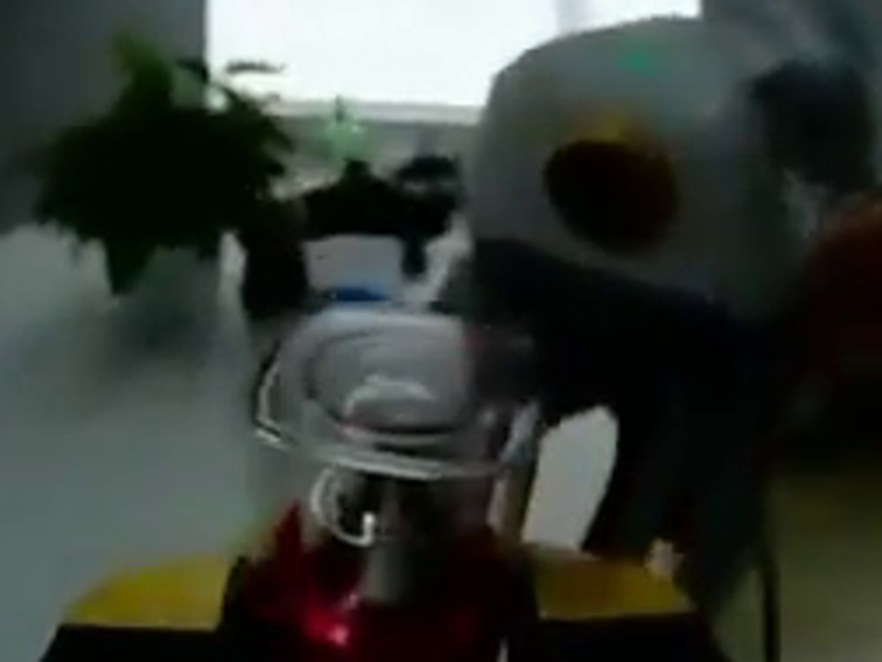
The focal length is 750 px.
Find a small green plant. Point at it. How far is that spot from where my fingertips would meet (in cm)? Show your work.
Where the fingertips would meet: pixel (337, 524), depth ≈ 12.4 cm
Small green plant: pixel (176, 166), depth ≈ 89.3 cm
Ahead = object depth − fingertip depth = 89.3 − 12.4 = 76.9 cm
Right of the fingertips ≈ -21.2 cm
Down from the fingertips ≈ -13.8 cm
Total distance = √(ahead² + right² + down²) = √(76.9² + (-21.2)² + (-13.8)²) = 81.0 cm
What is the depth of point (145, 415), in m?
0.740
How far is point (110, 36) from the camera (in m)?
2.354
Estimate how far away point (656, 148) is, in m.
0.125
